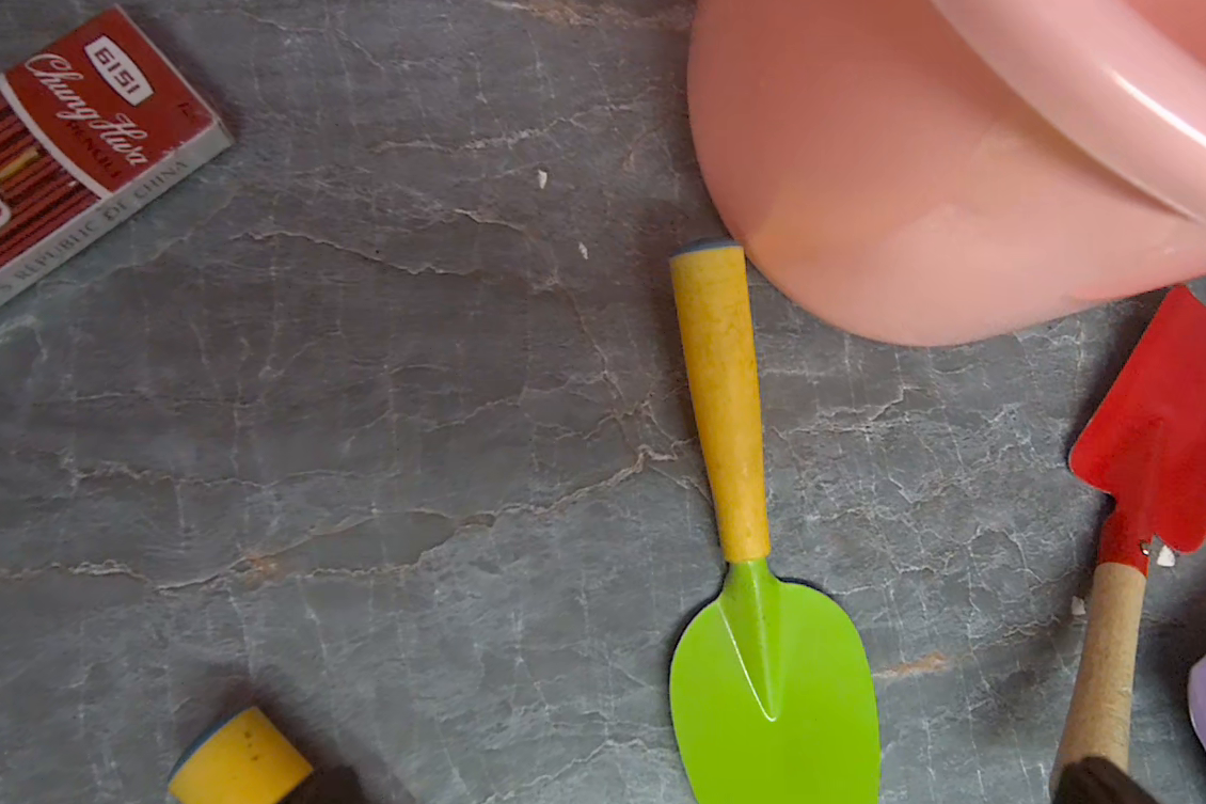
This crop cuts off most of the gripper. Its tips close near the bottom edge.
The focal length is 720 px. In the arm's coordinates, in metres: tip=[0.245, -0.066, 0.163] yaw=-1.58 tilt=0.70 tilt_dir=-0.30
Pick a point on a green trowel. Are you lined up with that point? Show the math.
Green trowel: at (775, 732)
Going straight down, the gripper lands at: (598, 644)
Error right in the image ≈ 0.061 m
Error up in the image ≈ -0.028 m
Image right, in the arm's axes = (cos(yaw), sin(yaw)) = (cos(-1.58), sin(-1.58)) = (-0.009, -1.000)
Image up, in the arm's axes = (-sin(yaw), cos(yaw)) = (1.000, -0.009)
Move = error right * image right + error up * image up = 0.061 * (-0.009, -1.000) + (-0.028) * (1.000, -0.009) = (-0.029, -0.061) m
Target = tip + move = (0.245, -0.066) + (-0.029, -0.061) = (0.216, -0.127) m
Distance to move = sqrt((-0.029)^2 + (-0.061)^2) = 0.068 m
Lined up (within 0.02 m)? 0.068 >= 0.02, so no
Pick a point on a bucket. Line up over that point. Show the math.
Bucket: at (913, 199)
Going straight down, the gripper lands at: (598, 644)
Error right in the image ≈ 0.056 m
Error up in the image ≈ 0.103 m
Image right, in the arm's axes = (cos(yaw), sin(yaw)) = (cos(-1.58), sin(-1.58)) = (-0.009, -1.000)
Image up, in the arm's axes = (-sin(yaw), cos(yaw)) = (1.000, -0.009)
Move = error right * image right + error up * image up = 0.056 * (-0.009, -1.000) + 0.103 * (1.000, -0.009) = (0.102, -0.057) m
Target = tip + move = (0.245, -0.066) + (0.102, -0.057) = (0.347, -0.123) m
Distance to move = sqrt(0.102^2 + (-0.057)^2) = 0.117 m
Already lined up (within 0.02 m)? 0.117 >= 0.02, so no
